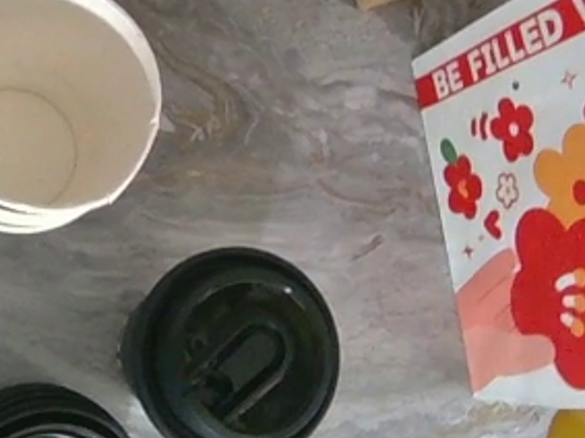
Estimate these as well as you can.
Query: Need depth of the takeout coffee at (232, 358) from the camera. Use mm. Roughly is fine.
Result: Approximately 326 mm
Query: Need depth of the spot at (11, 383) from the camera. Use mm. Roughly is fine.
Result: Approximately 404 mm
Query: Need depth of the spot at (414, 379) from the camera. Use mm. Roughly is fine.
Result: Approximately 496 mm
